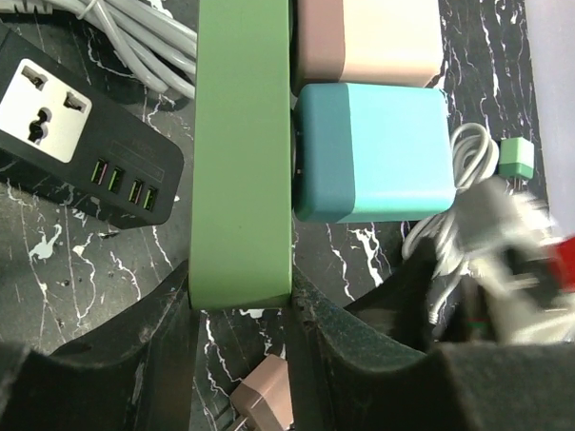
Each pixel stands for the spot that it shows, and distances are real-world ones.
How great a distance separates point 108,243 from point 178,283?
13.9 centimetres

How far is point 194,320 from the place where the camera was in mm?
124

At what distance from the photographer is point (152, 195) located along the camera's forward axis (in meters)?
0.212

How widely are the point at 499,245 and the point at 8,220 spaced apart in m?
0.227

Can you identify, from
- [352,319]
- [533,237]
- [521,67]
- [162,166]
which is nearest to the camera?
[352,319]

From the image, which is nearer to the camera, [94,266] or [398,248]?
[94,266]

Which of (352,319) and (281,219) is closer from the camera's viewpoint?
(352,319)

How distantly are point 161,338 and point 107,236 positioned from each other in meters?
0.172

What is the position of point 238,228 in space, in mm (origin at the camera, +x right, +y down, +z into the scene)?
(-14, 4, 117)

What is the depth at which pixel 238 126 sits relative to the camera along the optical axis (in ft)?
0.400

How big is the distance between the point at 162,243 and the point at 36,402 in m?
0.222

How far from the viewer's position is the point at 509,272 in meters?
0.169

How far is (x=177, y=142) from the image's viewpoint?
0.848 ft

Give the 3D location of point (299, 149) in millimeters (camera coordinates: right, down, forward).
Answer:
(3, -21, 130)

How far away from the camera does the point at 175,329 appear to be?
0.093 metres

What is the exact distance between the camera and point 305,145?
0.419 ft

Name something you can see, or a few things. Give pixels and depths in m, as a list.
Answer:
- green socket strip (241, 129): 0.122 m

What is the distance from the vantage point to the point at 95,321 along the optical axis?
228 mm
